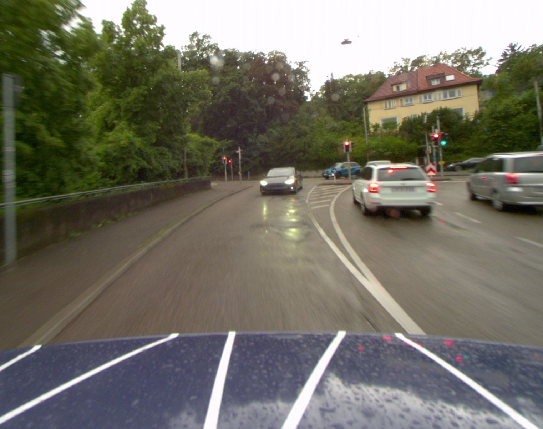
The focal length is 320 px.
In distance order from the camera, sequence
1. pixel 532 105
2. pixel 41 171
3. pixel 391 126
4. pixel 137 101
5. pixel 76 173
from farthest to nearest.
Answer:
1. pixel 391 126
2. pixel 532 105
3. pixel 137 101
4. pixel 76 173
5. pixel 41 171

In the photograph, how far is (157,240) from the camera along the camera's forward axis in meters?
7.29

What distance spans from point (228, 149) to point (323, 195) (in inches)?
1358

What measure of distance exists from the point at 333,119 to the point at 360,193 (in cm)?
5341

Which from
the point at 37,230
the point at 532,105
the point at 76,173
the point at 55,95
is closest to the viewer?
the point at 37,230

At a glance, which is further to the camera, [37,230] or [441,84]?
[441,84]

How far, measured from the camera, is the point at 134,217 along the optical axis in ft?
35.6

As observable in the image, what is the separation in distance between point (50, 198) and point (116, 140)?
4.61m

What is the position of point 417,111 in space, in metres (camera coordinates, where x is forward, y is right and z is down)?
(51.68, 22.17, -16.04)

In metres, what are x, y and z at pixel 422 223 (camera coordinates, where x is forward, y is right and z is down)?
(8.32, 3.50, 0.16)

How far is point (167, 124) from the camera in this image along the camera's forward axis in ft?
58.0

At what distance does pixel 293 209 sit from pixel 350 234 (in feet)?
15.1

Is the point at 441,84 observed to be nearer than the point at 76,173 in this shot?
No

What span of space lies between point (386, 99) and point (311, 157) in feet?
59.3

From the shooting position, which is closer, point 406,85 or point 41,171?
point 41,171

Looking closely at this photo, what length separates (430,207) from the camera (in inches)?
329

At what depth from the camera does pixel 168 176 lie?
58.8 feet

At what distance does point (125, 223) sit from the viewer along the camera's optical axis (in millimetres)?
9800

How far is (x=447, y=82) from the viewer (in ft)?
165

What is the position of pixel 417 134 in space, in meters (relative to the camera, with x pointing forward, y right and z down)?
(42.99, 18.30, -10.31)

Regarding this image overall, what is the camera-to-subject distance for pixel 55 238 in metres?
6.41

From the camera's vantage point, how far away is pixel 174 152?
1821 cm

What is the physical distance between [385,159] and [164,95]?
1419 inches
